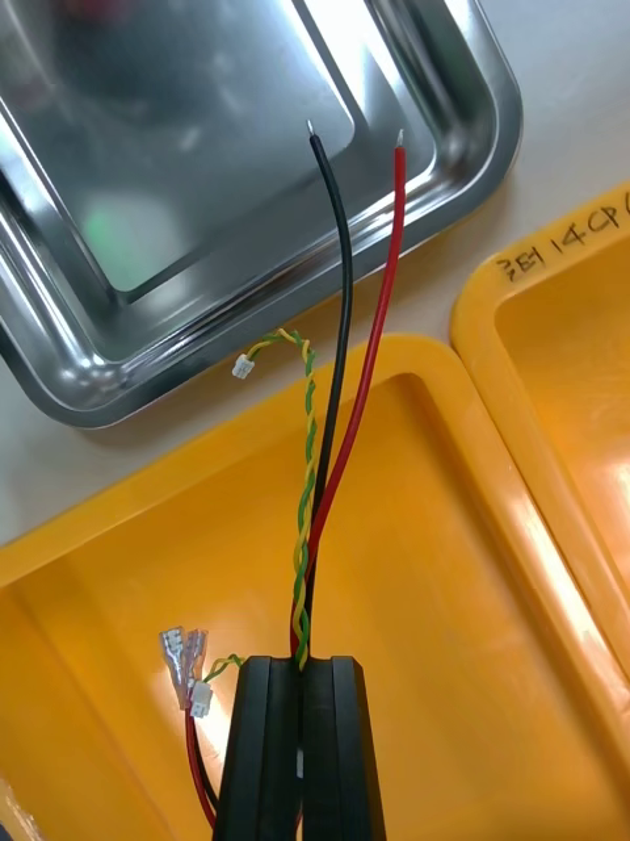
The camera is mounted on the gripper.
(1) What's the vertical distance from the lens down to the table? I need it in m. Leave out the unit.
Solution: 0.260
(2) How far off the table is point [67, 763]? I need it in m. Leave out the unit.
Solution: 0.034
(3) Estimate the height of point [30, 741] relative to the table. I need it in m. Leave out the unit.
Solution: 0.044
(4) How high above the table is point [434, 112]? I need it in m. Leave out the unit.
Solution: 0.000
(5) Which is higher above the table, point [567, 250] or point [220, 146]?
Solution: point [567, 250]
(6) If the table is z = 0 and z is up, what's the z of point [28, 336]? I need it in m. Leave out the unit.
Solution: 0.021
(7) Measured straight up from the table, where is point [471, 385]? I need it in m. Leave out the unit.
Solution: 0.067
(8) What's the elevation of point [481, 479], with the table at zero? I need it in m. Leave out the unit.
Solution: 0.065
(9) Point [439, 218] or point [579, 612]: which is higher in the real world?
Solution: point [579, 612]
